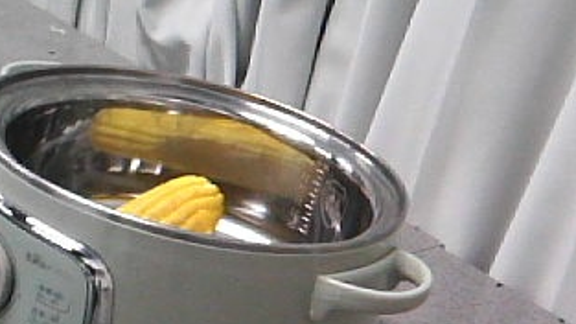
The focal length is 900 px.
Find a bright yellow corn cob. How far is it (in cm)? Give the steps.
Location: (221, 148)
Edges: (96, 114), (312, 174)
Size in pixels = √((312 − 96)² + (174 − 114)²) = 224 px
True size ≈ 13.8 cm
Distance from the camera = focal length × true size / size in pixels = 900 × 13.8 / 224 = 55.4 cm
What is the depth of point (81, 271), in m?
0.396
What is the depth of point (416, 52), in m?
0.836
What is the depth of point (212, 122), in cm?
60.1
